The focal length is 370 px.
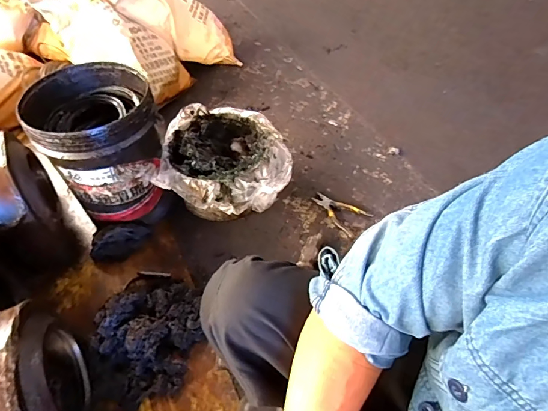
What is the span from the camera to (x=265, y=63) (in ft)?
5.563

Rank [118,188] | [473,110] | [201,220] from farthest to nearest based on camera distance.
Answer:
[473,110] > [201,220] > [118,188]

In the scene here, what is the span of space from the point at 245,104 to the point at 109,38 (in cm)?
54.2

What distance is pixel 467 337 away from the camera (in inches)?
10.75

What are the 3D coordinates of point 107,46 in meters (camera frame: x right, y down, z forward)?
(-0.605, -0.579, 1.348)

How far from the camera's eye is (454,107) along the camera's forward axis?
144.3 cm

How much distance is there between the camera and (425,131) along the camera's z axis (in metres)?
1.332

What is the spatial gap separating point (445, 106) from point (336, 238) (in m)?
0.791

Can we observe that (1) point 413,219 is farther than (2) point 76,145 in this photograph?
No

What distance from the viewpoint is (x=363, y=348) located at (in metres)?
0.361

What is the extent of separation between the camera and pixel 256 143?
3.606ft

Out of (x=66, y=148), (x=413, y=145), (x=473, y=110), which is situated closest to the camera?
(x=66, y=148)

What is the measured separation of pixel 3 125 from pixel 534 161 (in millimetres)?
1591

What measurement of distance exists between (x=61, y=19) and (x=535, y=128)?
1.797 m

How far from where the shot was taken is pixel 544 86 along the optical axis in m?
1.576

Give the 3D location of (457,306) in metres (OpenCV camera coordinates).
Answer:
(0.151, 0.083, 0.304)

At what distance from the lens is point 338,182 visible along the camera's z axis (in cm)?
120.5

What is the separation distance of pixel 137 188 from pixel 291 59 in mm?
1066

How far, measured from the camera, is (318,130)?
1382 millimetres

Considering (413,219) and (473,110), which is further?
(473,110)

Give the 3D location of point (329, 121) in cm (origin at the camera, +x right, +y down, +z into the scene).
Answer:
(21.1, -32.1, 140.6)

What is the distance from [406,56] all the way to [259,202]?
3.855 ft

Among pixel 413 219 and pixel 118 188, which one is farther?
pixel 118 188
